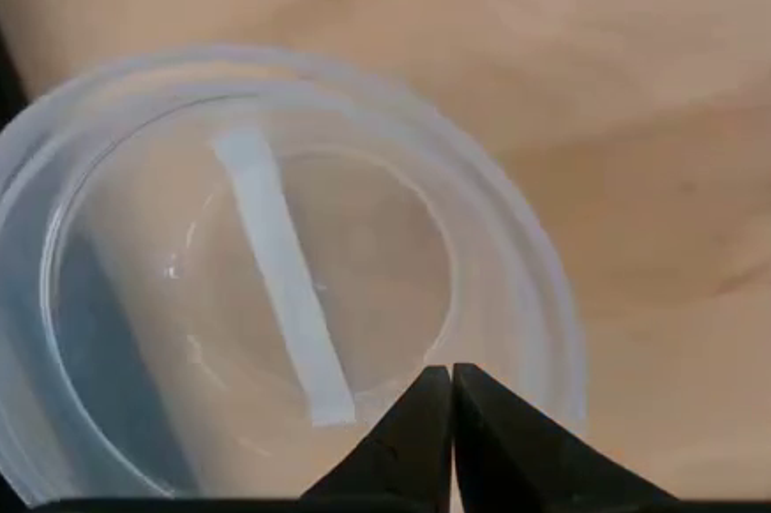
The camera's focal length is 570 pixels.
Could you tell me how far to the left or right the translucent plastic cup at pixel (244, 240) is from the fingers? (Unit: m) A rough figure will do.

Left 0.05 metres

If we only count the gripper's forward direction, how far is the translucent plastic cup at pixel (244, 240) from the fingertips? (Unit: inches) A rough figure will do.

2 inches

